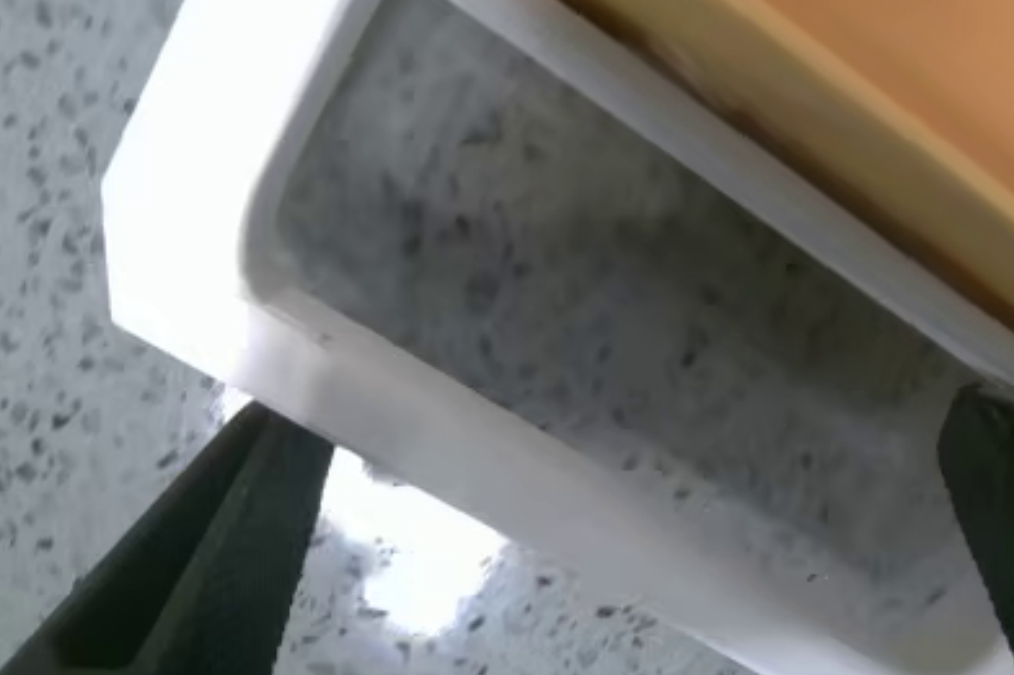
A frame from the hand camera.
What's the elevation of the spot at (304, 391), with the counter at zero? Around 3.6 centimeters.
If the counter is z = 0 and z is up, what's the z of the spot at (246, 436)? Around 4.0 centimeters.
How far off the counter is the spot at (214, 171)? Around 3.7 centimeters.
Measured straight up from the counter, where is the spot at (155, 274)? Around 3.7 centimeters.
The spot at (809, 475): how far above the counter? Around 0.0 centimeters.
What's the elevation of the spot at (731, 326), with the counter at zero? Around 0.0 centimeters.
